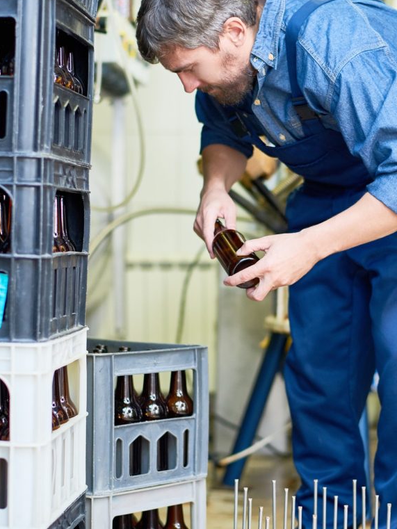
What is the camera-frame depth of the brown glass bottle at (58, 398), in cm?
151.6
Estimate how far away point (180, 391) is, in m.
1.849
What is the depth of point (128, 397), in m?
1.758
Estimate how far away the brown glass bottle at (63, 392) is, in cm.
155.1
